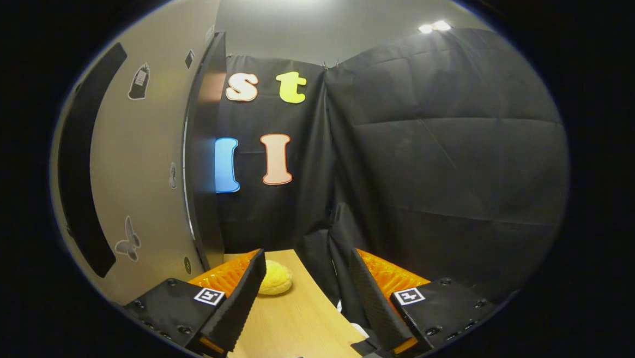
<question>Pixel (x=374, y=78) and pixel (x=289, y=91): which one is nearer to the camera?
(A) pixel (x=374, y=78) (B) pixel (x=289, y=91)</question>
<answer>A</answer>
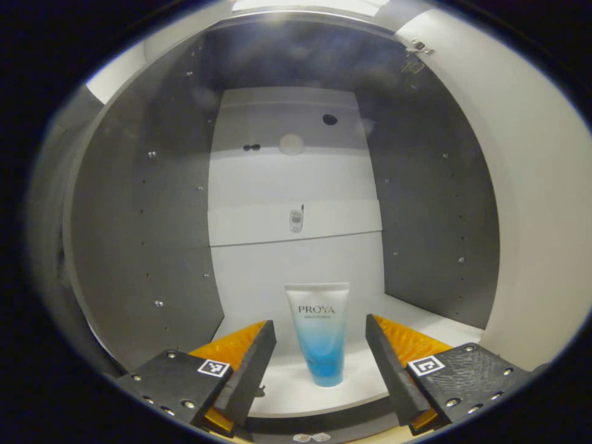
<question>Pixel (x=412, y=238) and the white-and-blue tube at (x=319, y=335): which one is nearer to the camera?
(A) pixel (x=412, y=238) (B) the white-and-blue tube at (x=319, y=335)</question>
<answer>B</answer>
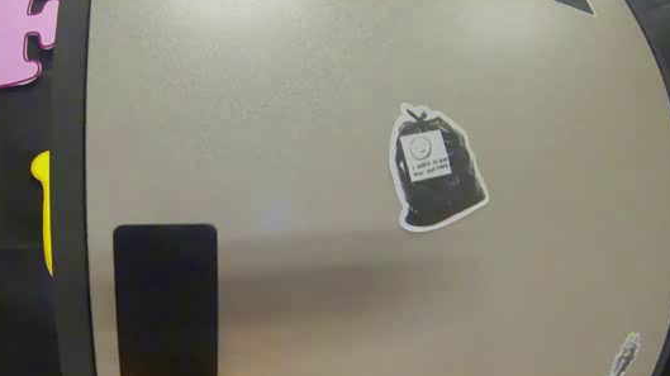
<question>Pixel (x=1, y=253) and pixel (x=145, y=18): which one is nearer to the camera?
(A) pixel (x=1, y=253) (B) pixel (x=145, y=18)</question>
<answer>B</answer>
